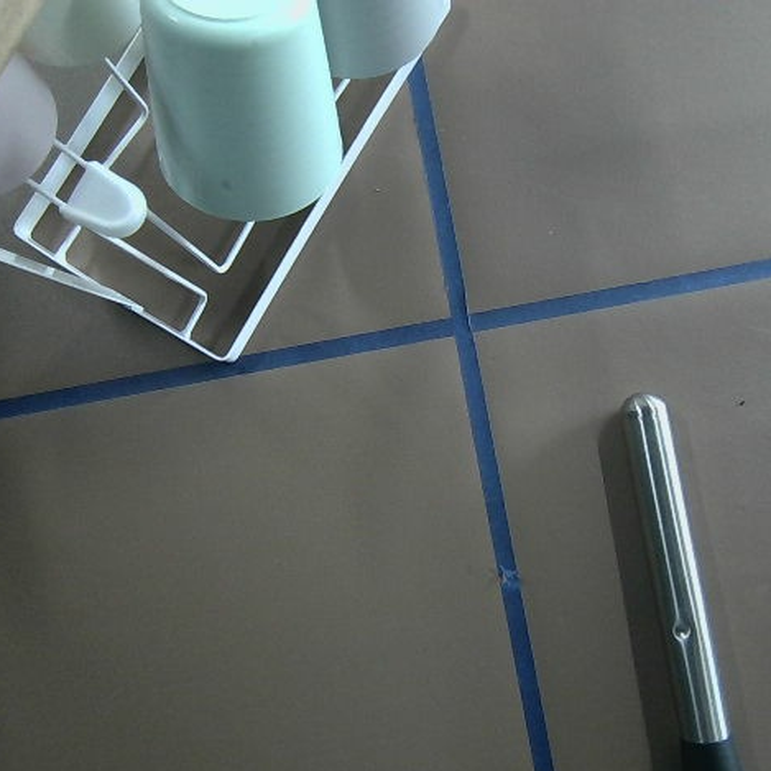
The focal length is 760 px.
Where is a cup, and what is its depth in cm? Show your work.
Position in the image: (245, 119)
Endpoints: (154, 115), (332, 95)
Size in pixels = sqrt((332 - 154)^2 + (115 - 95)^2) = 179 px
True size ≈ 6.6 cm
Distance from the camera = focal length * true size / size in pixels = 760 * 6.6 / 179 = 28.0 cm
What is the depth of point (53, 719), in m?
0.397
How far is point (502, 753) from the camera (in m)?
0.395
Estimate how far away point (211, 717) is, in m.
0.396
